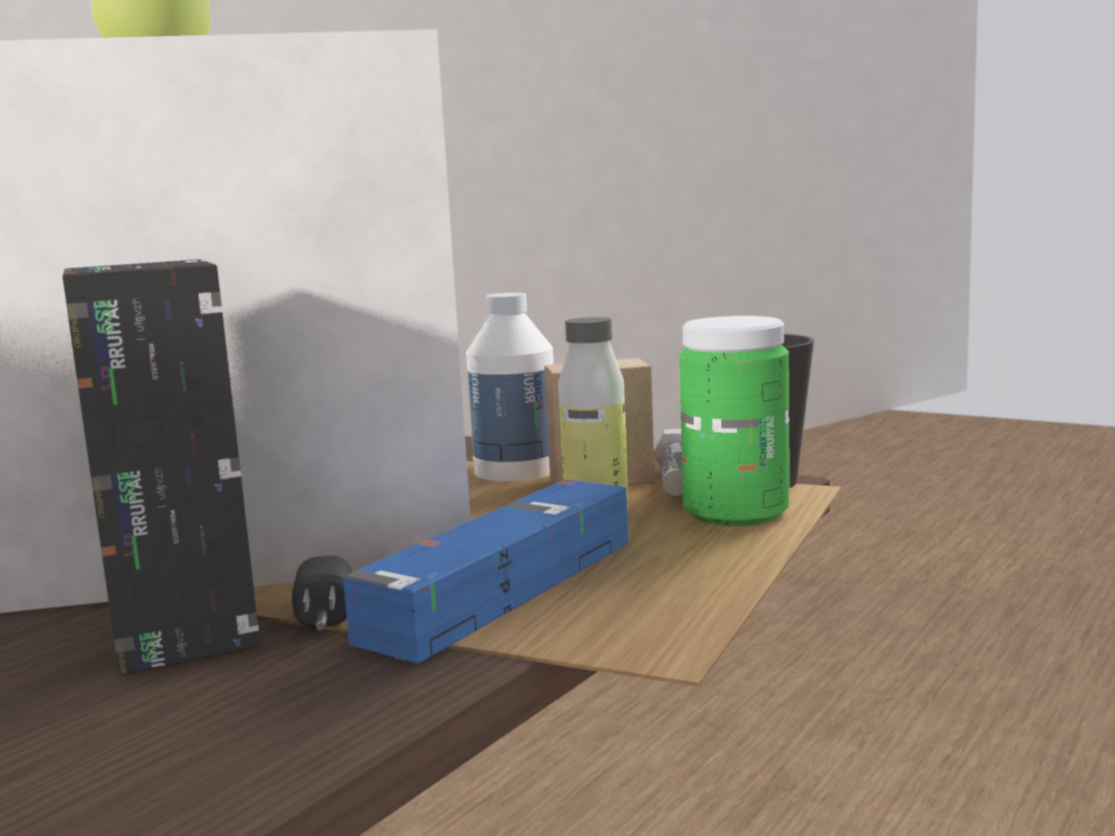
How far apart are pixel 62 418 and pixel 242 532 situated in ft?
0.470

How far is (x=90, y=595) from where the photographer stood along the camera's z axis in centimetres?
60.6

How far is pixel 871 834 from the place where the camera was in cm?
184.6

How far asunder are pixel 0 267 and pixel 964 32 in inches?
211.24

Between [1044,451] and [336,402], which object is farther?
[1044,451]

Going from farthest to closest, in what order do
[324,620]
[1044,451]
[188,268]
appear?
[1044,451] → [324,620] → [188,268]

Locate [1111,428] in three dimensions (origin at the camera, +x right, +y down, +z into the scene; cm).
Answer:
(235.4, 4.5, 459.2)

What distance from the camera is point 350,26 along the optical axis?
132.64 inches

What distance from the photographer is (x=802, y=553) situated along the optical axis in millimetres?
3254

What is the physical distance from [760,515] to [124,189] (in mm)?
414

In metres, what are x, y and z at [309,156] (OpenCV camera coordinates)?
(-0.133, -0.141, 0.581)

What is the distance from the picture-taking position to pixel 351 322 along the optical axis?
1.976ft

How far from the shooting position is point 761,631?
270.4cm

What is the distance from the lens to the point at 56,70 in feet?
1.811

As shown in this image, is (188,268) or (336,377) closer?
(188,268)

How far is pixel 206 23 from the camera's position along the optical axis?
654mm

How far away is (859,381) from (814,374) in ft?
1.053
